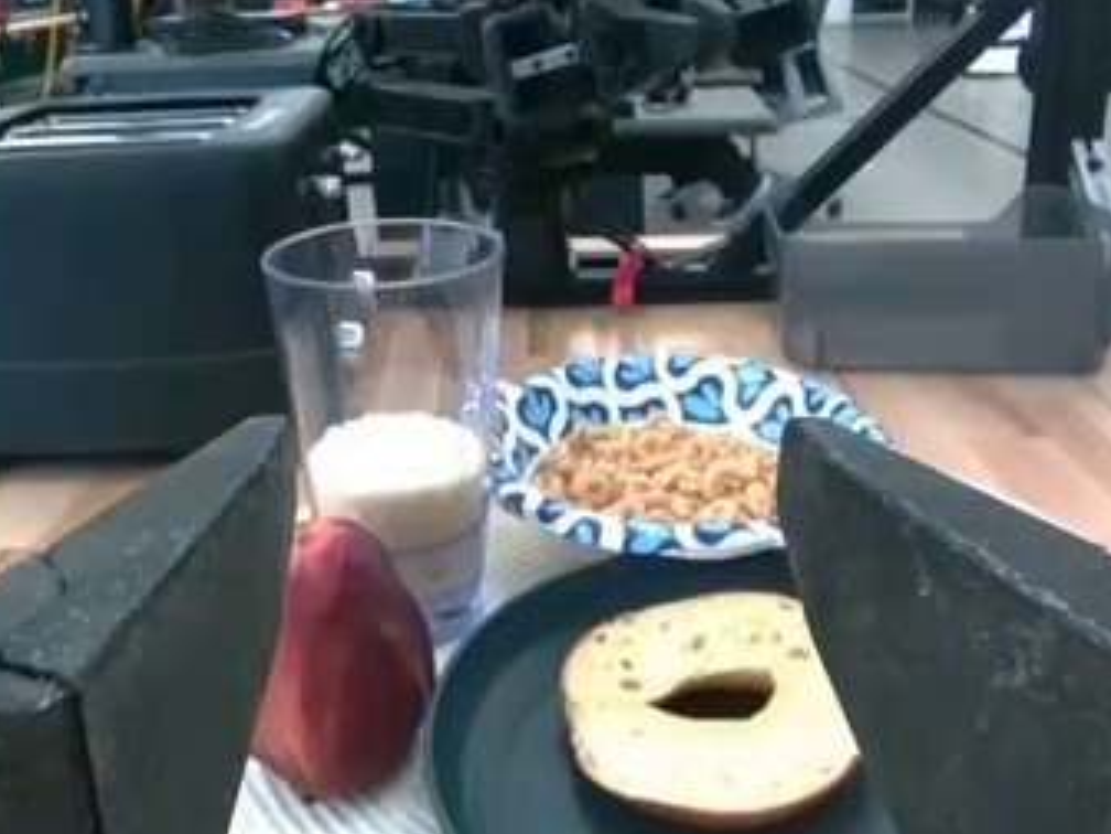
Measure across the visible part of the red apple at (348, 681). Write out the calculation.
Physical size ≈ 7.6 cm
Edge pixels: (326, 796), (377, 540)
Apparent size = √((377 - 326)² + (796 - 540)²) = 261 px
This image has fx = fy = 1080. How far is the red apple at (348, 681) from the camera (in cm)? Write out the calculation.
Distance from the camera = focal length × physical size / apparent size = 1080 × 7.6 / 261 = 31.4 cm
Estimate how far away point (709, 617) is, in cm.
36.7
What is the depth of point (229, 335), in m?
0.532
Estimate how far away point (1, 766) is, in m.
0.051
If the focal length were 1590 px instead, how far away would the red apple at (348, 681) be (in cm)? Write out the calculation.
Distance from the camera = focal length × physical size / apparent size = 1590 × 7.6 / 261 = 46.3 cm
